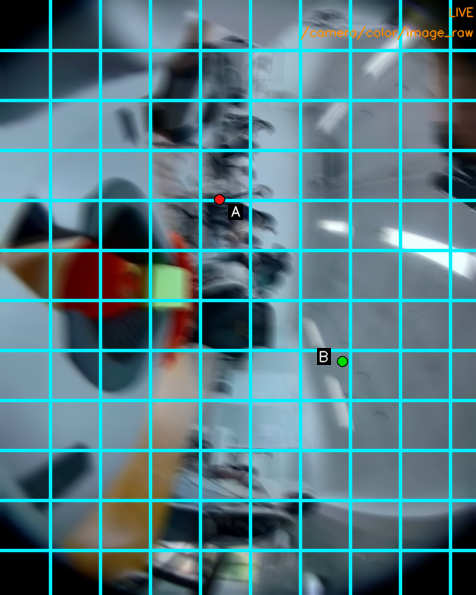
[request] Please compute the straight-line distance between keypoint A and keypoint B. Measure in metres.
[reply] 4.73 metres
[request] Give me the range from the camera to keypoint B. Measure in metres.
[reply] 3.31 metres
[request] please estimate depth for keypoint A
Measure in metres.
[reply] 1.66 metres
